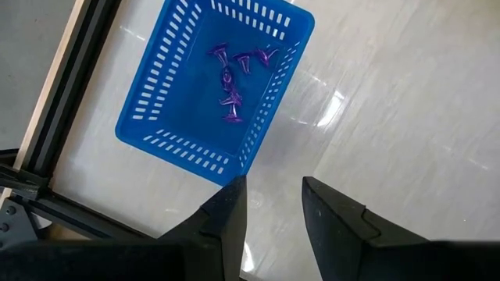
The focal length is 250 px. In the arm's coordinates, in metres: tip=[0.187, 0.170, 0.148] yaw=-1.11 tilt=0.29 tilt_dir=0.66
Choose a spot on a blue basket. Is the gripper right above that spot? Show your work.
Blue basket: at (173, 125)
Spot straight below the gripper: (271, 151)
Error right in the picture ≈ -0.098 m
Error up in the picture ≈ 0.027 m
Picture right, in the arm's axes = (cos(yaw), sin(yaw)) = (cos(-1.11), sin(-1.11)) = (0.445, -0.896)
Picture up, in the arm's axes = (-sin(yaw), cos(yaw)) = (0.896, 0.445)
Move = error right · picture right + error up · picture up = -0.098 · (0.445, -0.896) + 0.027 · (0.896, 0.445) = (-0.019, 0.100) m
Goal = tip + move = (0.187, 0.170) + (-0.019, 0.100) = (0.168, 0.270) m
Length of the move = √((-0.019)² + 0.100²) = 0.102 m
Lined up (within 0.02 m)? 0.102 ≥ 0.02, so no
